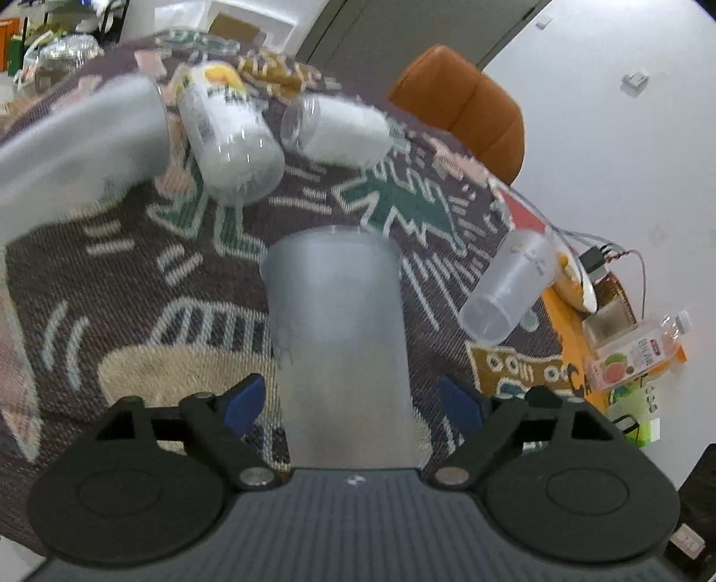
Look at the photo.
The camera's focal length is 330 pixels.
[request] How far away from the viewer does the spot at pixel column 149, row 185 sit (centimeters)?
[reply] The depth is 20.1 cm.
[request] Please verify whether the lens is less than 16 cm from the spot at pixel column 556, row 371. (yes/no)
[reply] No
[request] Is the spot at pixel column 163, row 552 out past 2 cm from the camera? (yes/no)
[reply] Yes
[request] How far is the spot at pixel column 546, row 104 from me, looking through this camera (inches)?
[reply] 40.2 in or so.
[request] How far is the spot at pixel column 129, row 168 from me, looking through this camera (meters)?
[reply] That's 0.159 m.
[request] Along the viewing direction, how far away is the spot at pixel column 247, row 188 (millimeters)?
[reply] I'd estimate 223 mm.
